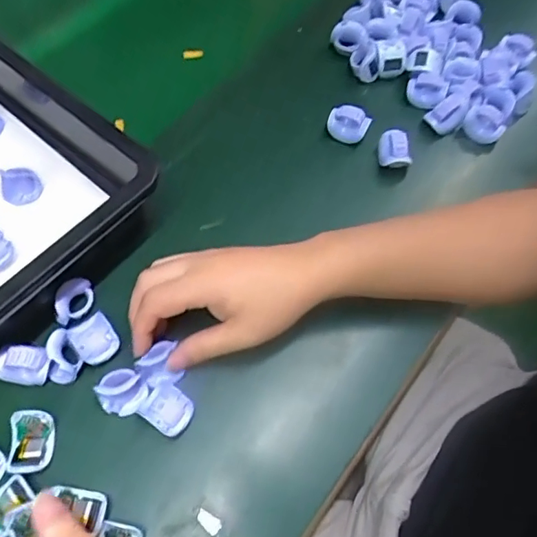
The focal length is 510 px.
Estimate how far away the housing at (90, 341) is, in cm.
41.2
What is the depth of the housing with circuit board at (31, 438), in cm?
37.9
